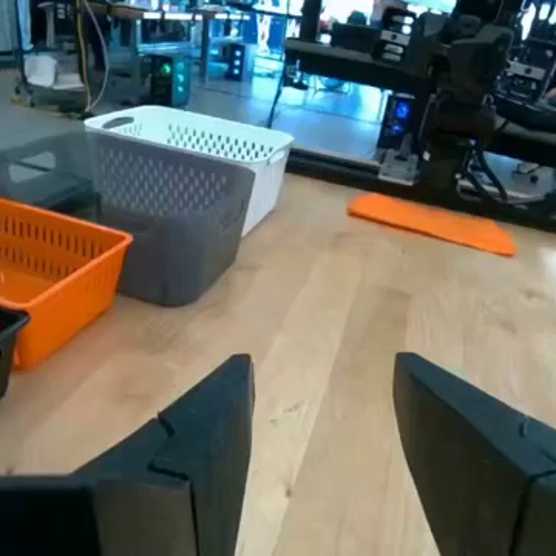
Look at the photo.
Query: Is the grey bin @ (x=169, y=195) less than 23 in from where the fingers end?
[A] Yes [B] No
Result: [A]
